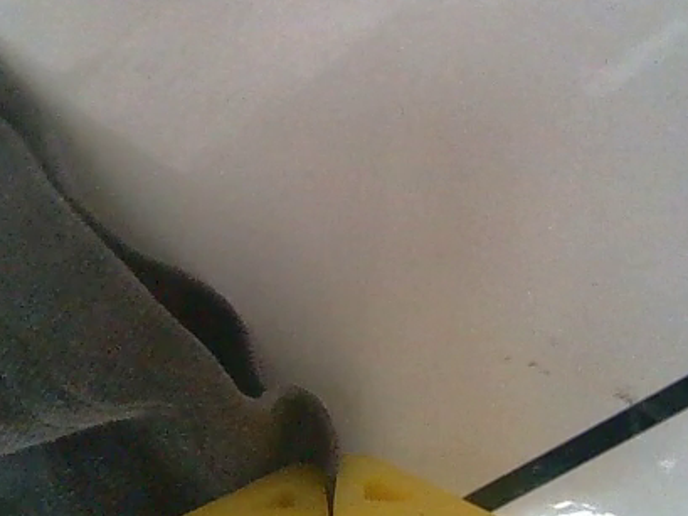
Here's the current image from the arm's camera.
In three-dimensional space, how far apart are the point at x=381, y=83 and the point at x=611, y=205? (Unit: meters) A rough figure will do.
The distance is about 0.03 m.

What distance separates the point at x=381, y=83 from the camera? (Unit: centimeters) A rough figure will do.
I'd estimate 8 cm.

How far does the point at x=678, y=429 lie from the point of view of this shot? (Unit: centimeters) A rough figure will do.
Roughly 9 cm.

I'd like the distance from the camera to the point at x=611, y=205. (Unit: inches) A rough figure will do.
Its depth is about 3 in.

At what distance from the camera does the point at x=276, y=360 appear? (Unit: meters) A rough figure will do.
The point at x=276, y=360 sits about 0.09 m away.

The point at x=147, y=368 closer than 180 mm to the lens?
Yes

